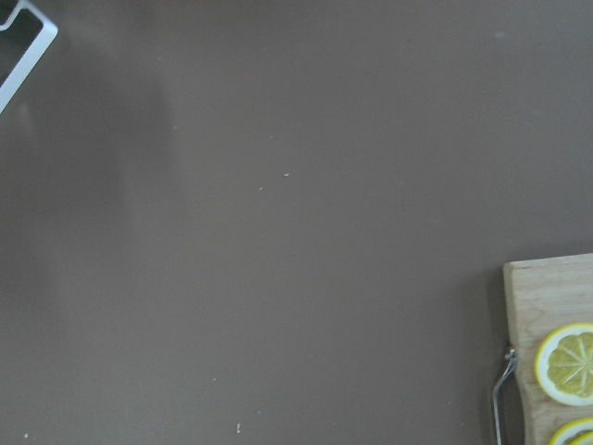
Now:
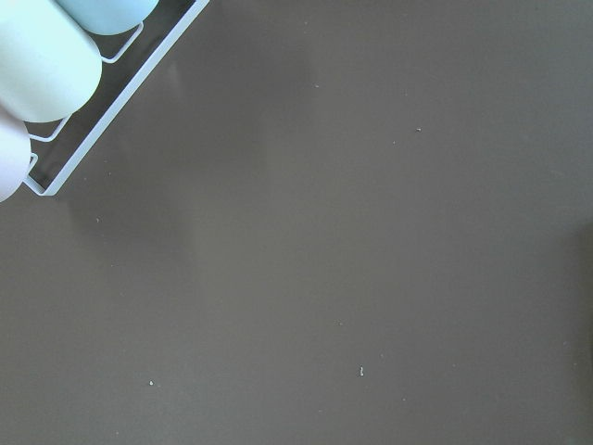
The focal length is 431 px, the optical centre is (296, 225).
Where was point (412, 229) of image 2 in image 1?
[285, 281]
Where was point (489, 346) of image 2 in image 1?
[370, 404]
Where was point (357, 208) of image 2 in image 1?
[225, 259]
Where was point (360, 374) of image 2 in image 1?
[237, 431]
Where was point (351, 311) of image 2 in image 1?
[225, 368]
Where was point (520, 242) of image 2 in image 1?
[399, 295]
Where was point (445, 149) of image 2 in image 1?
[316, 195]
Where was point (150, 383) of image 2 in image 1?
[25, 435]
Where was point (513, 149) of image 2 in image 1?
[389, 195]
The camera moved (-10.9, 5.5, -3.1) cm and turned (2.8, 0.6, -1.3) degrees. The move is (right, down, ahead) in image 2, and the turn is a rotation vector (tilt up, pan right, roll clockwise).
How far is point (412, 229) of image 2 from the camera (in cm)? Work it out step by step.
Same point in image 1: (285, 281)
Lens distortion: small
Corrected for the turn = (285, 281) rotated by (-2.8, -0.6, 1.3) degrees = (279, 302)
Shift in x = 279 - 412 = -133 px
Pixels from centre = 279 - 296 = -17 px
Depth = (focal length × move right - pixels from centre × move ahead) / shift = (431 × (-10.9) - (-17) × (-3.1)) / (-133) = (-4697.9 - 52.7) / (-133) = -4750.6 / (-133) = 35.7 cm
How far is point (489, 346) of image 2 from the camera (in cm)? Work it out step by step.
Same point in image 1: (370, 404)
Lens distortion: small
Corrected for the turn = (370, 404) rotated by (-2.8, -0.6, 1.3) degrees = (363, 431)
Shift in x = 363 - 489 = -126 px
Pixels from centre = 363 - 296 = 67 px
Depth = (focal length × move right - pixels from centre × move ahead) / shift = (431 × (-10.9) - 67 × (-3.1)) / (-126) = (-4697.9 - (-207.7)) / (-126) = -4490.2 / (-126) = 35.6 cm
